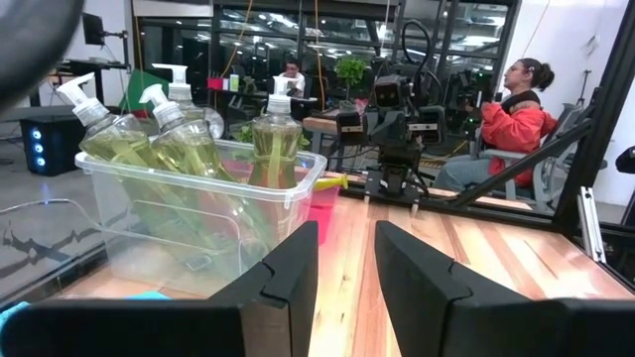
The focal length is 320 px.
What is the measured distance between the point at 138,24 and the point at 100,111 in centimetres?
608.5

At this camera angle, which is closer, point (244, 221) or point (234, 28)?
point (244, 221)

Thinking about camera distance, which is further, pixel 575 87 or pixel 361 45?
pixel 361 45

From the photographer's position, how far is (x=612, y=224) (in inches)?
27.18

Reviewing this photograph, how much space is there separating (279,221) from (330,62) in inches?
184.96

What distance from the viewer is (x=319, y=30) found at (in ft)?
15.028

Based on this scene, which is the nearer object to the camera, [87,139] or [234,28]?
[87,139]

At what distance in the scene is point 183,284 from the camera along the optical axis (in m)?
0.362

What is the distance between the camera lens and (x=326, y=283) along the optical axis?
0.413 m

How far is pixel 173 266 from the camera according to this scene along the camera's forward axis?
0.356 meters

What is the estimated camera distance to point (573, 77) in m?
3.433

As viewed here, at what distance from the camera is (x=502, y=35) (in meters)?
4.079

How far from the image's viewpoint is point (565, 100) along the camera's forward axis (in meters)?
3.504

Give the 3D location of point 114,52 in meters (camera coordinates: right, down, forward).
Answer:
(-2.409, -1.522, 3.729)

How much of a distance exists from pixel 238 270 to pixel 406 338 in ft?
0.948

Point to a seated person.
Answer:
(511, 109)

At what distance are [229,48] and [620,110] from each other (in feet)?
16.669

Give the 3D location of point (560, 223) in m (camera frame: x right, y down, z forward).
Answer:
(0.503, 0.088, 0.664)
